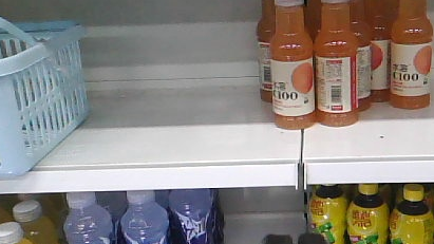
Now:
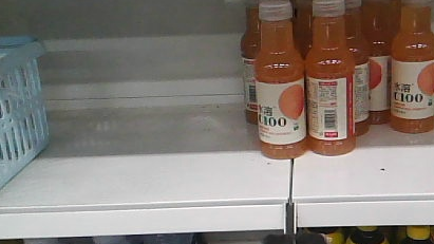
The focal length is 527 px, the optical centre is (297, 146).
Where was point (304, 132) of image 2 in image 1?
[313, 106]
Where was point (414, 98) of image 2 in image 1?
[411, 77]
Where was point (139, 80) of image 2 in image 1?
[165, 64]
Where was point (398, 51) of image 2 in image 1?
[397, 35]
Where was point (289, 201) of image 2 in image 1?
[300, 161]
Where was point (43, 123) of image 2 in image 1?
[83, 98]
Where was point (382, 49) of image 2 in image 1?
[383, 34]
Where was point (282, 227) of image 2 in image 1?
[294, 184]
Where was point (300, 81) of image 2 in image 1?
[310, 60]
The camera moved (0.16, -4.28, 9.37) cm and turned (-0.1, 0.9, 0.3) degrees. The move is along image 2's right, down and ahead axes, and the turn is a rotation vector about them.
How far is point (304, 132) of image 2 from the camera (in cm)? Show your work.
In image 1: (313, 106)
Lens distortion: small
Without the rotation = (313, 106) rotated by (0.1, -0.9, -0.3) degrees = (305, 105)
Parallax in y = 105 - 132 = -27 px
Pixels from centre = 105 - 146 = -41 px
Depth = (focal length * move down - pixels from centre * move ahead) / parallax = (527 * (-4.28) - (-41) * 9.37) / (-27) = (-2255.56 - (-384.17)) / (-27) = -1871.39 / (-27) = 69.3 cm
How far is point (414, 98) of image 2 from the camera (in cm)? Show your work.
In image 1: (411, 77)
Lens distortion: small
Without the rotation = (411, 77) rotated by (0.1, -0.9, -0.3) degrees = (402, 76)
Parallax in y = 76 - 98 = -22 px
Pixels from centre = 76 - 146 = -70 px
Depth = (focal length * move down - pixels from centre * move ahead) / parallax = (527 * (-4.28) - (-70) * 9.37) / (-22) = (-2255.56 - (-655.9)) / (-22) = -1599.66 / (-22) = 72.7 cm
